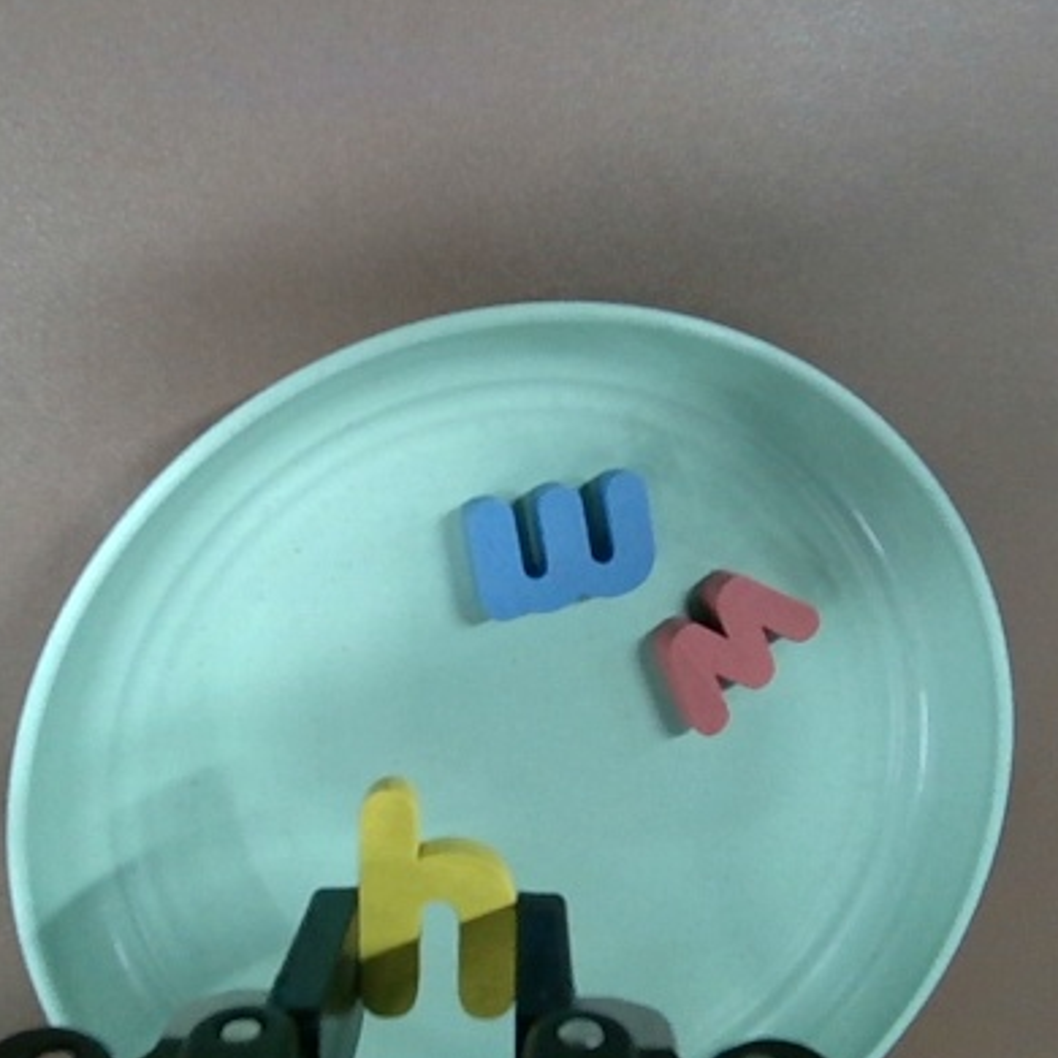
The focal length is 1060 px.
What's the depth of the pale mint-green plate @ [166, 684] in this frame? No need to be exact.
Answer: It's 20 cm away.
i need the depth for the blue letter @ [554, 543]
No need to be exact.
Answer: 21 cm, roughly.
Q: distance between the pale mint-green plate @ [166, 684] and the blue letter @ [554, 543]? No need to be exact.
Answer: About 8 cm.
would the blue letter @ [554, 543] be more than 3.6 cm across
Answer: nope
